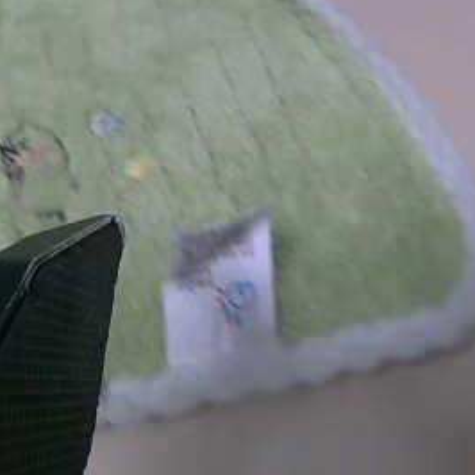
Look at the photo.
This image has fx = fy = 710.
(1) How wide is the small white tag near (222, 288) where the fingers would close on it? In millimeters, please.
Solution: 24 millimeters.
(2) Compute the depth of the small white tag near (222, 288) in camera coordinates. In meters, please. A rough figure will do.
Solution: 0.15 meters.
